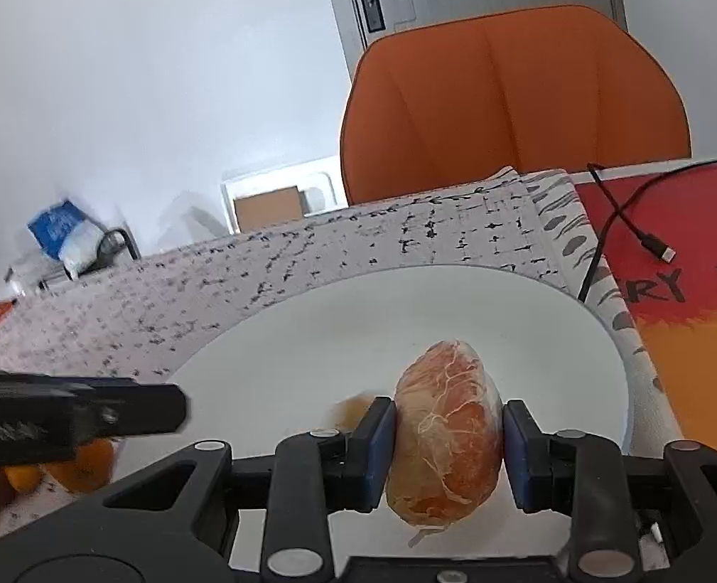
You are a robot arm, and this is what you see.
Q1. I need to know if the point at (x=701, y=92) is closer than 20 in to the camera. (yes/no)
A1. No

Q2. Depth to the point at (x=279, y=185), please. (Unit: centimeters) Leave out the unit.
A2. 177.6

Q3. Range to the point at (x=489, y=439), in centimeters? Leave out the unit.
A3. 11.8

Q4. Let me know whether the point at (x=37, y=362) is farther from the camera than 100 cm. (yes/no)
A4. No

